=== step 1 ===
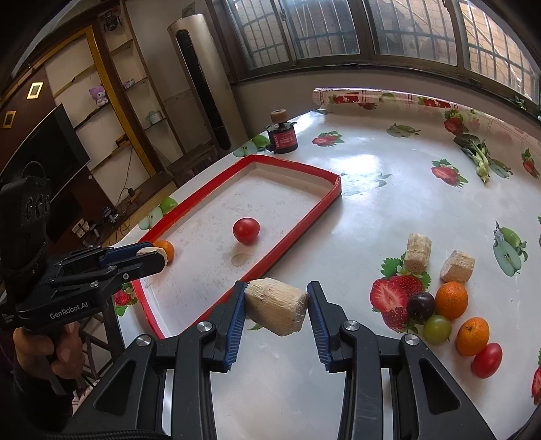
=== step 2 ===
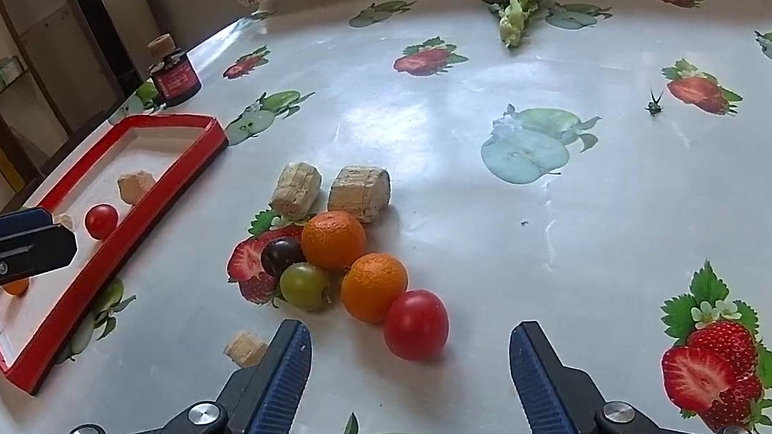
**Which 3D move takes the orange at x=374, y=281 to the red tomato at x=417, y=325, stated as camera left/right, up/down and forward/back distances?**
Right 20 millimeters, down 17 millimeters, back 19 millimeters

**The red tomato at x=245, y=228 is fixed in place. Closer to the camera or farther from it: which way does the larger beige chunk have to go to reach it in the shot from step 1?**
Farther

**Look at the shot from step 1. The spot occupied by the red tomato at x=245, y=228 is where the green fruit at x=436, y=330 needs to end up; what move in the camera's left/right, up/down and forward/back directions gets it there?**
Left 172 millimeters, up 88 millimeters, forward 131 millimeters

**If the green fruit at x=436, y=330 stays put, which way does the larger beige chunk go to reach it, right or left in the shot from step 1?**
Right

